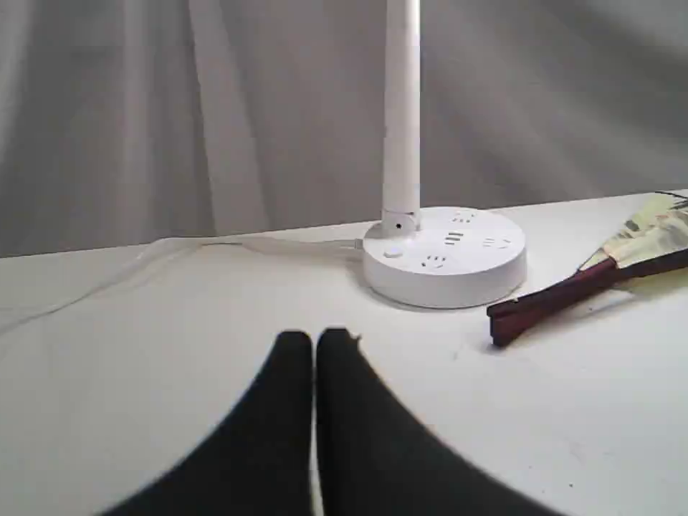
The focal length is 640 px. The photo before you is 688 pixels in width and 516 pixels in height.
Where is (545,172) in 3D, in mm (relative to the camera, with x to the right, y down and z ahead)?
(478, -205, 1565)

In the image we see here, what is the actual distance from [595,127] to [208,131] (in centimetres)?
90.0

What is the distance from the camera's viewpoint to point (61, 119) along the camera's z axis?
1.397 meters

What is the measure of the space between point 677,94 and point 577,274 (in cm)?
117.6

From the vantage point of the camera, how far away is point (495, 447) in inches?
15.93

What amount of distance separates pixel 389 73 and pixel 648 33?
1.152 metres

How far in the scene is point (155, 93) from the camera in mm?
1392

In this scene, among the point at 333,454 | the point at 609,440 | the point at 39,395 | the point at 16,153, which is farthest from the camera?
the point at 16,153

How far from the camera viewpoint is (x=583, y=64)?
1.482 m

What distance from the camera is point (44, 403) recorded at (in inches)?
18.61

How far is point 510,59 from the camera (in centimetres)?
146.1

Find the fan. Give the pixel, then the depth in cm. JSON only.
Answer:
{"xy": [633, 261], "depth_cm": 54.4}

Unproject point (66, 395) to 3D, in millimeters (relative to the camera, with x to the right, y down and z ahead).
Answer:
(-207, 103, 478)

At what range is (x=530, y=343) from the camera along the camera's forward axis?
49.5 cm

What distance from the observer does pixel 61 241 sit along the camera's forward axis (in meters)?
1.502

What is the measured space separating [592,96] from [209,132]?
34.65 inches

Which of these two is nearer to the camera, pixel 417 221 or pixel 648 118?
pixel 417 221

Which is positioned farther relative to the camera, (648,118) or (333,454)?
(648,118)
